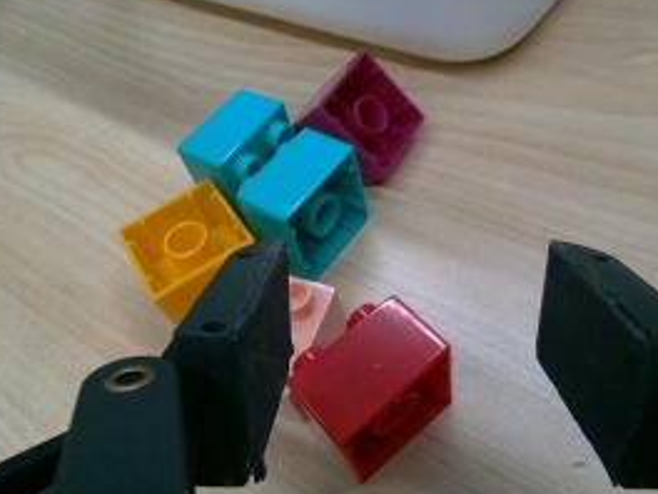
1. How far away from the viewer does the red brick located at (377, 380) sit? Measure in centimeters.
roughly 11.5 cm
2. The pink brick located at (312, 315) is how far from the camera? Measure in centimeters.
roughly 13.9 cm
3. width of the red brick located at (377, 380)? Measure in centimeters.
roughly 3.2 cm
